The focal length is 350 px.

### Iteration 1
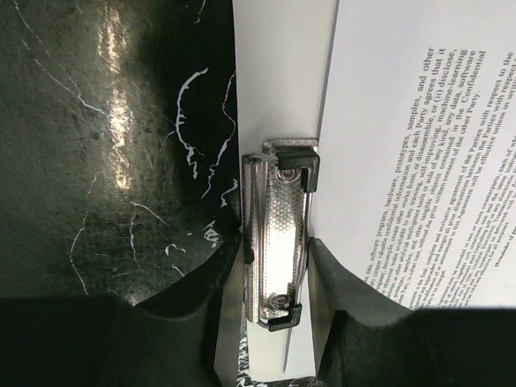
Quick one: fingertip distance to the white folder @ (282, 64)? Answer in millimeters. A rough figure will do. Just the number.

73


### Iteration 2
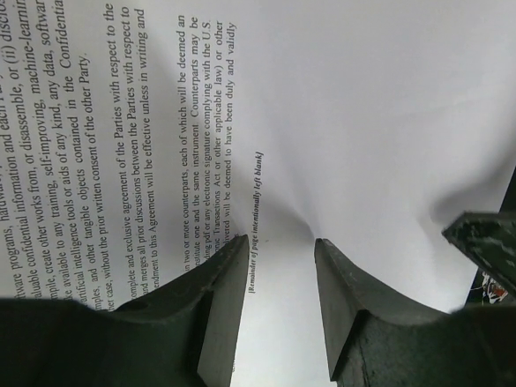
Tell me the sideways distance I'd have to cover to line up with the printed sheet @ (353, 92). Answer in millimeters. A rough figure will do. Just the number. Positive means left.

-32


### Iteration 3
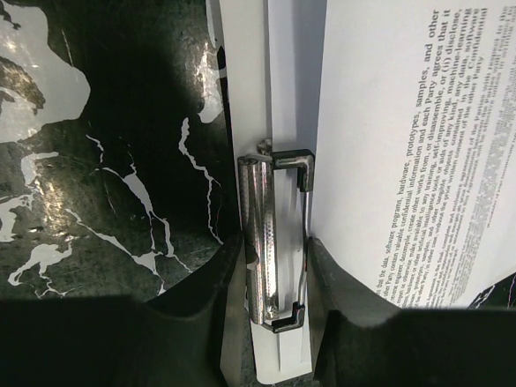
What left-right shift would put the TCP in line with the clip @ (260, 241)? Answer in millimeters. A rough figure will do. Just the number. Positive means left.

8


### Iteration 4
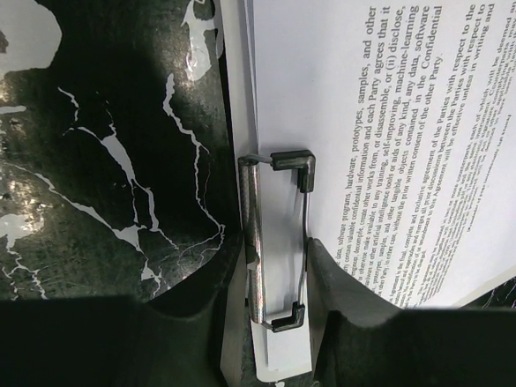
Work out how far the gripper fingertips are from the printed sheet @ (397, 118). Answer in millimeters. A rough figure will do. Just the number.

74

